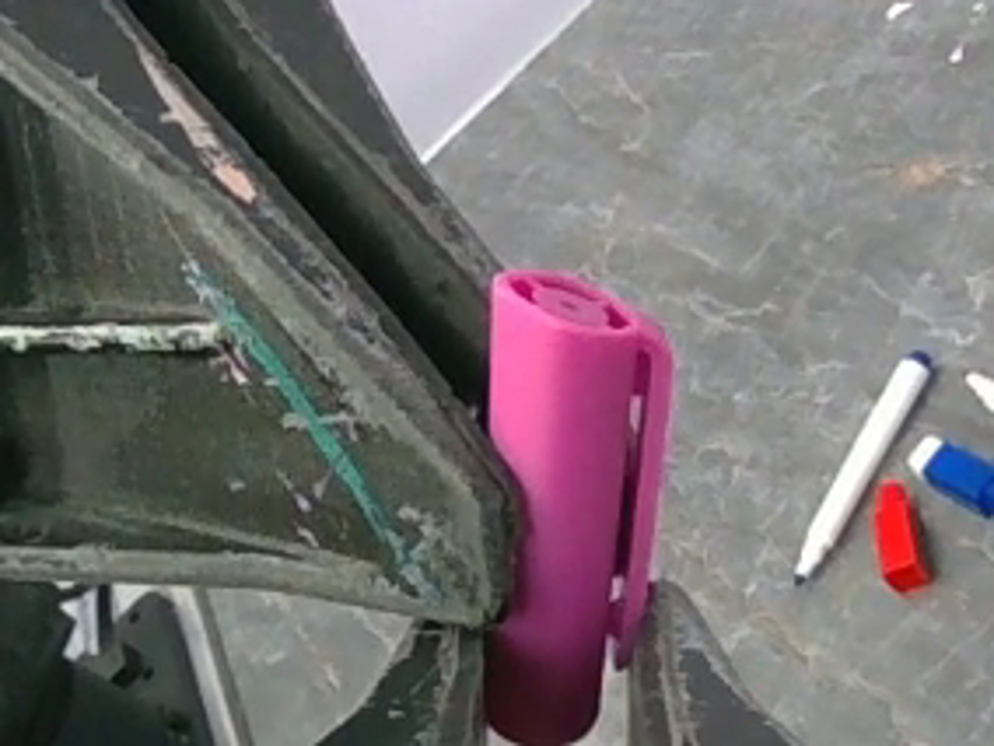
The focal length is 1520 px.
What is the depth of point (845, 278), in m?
0.535
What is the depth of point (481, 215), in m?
0.703
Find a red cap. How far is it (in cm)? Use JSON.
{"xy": [901, 551], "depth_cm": 44.1}
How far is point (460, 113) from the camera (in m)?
0.845
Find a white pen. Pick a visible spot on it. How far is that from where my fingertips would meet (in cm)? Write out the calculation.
Where the fingertips would meet: at (564, 613), depth ≈ 15.0 cm
White pen: at (880, 429), depth ≈ 47.8 cm
Ahead = object depth - fingertip depth = 47.8 - 15.0 = 32.8 cm
Right of the fingertips ≈ 9.6 cm
Down from the fingertips ≈ -2.1 cm
Distance = √(ahead² + right² + down²) = √(32.8² + 9.6² + (-2.1)²) = 34.2 cm
